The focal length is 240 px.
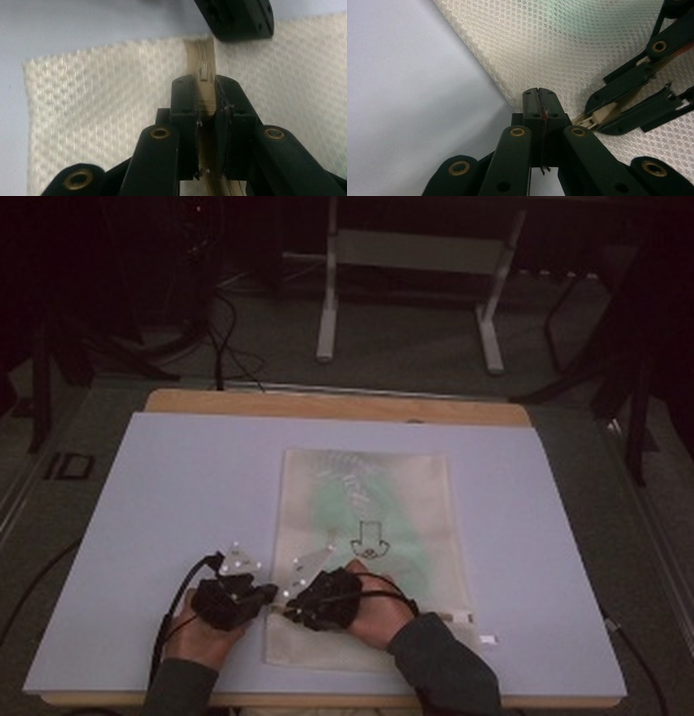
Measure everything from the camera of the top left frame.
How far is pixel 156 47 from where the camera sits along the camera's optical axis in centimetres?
12.1

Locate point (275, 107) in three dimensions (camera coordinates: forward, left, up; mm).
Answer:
(114, -49, -4)

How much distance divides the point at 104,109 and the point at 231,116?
6.6 centimetres

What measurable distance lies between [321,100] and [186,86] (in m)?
0.071

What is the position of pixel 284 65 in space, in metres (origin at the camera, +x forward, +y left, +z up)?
(0.119, -0.057, 0.017)

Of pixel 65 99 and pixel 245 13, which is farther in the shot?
pixel 65 99

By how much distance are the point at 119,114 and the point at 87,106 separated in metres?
0.016

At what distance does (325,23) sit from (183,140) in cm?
10.9

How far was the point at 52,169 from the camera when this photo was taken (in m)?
0.109

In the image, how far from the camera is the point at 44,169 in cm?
10.9

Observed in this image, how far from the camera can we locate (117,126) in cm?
11.2

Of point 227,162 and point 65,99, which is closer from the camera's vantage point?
point 227,162

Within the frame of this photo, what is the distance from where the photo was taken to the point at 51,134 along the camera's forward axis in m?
0.112

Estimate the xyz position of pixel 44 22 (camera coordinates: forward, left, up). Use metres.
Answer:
(0.131, 0.071, 0.042)

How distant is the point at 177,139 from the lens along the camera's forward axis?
67mm

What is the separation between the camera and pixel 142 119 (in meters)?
0.113

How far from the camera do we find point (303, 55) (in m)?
0.120

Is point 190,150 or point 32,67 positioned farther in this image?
point 32,67

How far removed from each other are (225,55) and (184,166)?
67 millimetres

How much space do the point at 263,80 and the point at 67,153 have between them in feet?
0.324

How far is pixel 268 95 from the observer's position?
4.56 inches
